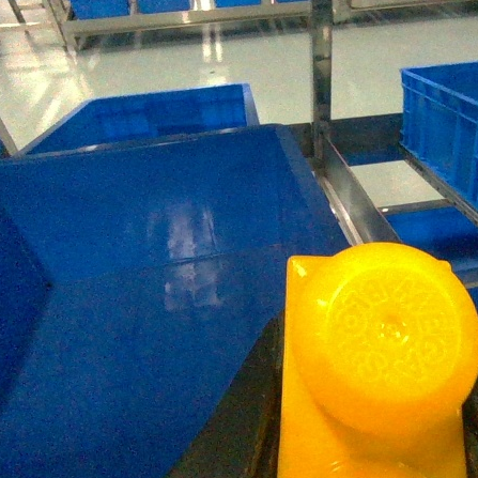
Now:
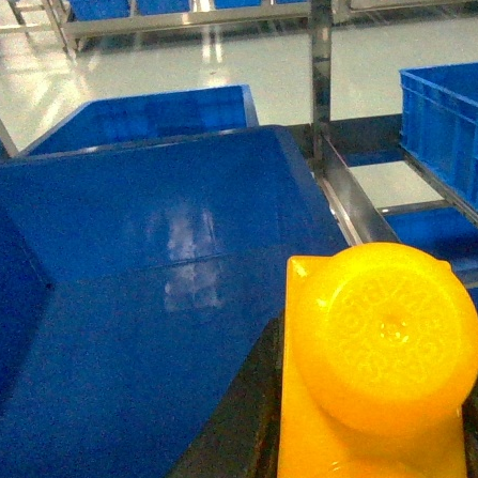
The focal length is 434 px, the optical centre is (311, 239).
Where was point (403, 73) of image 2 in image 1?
[404, 72]
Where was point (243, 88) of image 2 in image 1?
[243, 87]
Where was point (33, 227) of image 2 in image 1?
[33, 226]
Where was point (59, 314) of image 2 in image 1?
[58, 314]
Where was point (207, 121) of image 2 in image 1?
[208, 120]
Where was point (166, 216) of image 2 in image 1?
[166, 215]
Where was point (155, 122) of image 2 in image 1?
[155, 121]
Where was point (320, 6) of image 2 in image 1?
[320, 5]
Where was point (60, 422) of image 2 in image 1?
[59, 422]
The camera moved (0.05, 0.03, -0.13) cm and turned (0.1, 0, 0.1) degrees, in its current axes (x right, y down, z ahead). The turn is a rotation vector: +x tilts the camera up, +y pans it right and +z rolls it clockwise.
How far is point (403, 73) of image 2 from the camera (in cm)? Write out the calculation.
Same point in image 1: (404, 72)
Lens distortion: small
Corrected for the turn = (404, 72) rotated by (-0.1, 0, -0.1) degrees = (404, 73)
Parallax in x = 404 - 403 = 1 px, too small to triangulate
Depth by eye ~ 91.8 cm
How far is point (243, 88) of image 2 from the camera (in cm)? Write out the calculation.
Same point in image 1: (243, 87)
Lens distortion: small
Corrected for the turn = (243, 87) rotated by (-0.1, 0, -0.1) degrees = (243, 88)
Parallax in x = 243 - 243 = 0 px, too small to triangulate
Depth by eye ~ 85.9 cm
